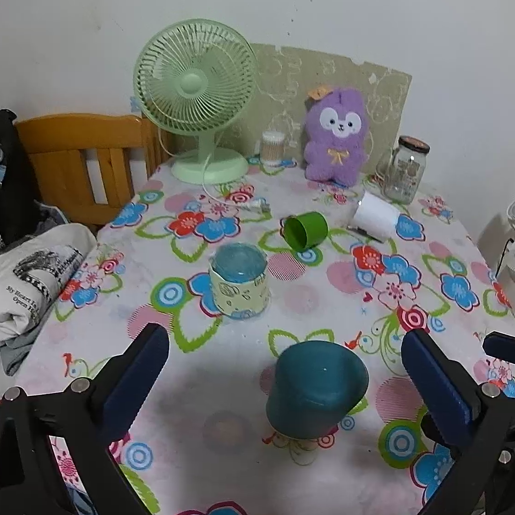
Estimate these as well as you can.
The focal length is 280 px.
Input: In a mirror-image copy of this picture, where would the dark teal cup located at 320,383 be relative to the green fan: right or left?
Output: left
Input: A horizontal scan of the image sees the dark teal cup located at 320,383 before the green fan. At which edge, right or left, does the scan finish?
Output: left
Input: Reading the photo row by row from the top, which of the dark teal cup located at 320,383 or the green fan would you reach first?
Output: the green fan
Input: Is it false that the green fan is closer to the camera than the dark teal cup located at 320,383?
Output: yes
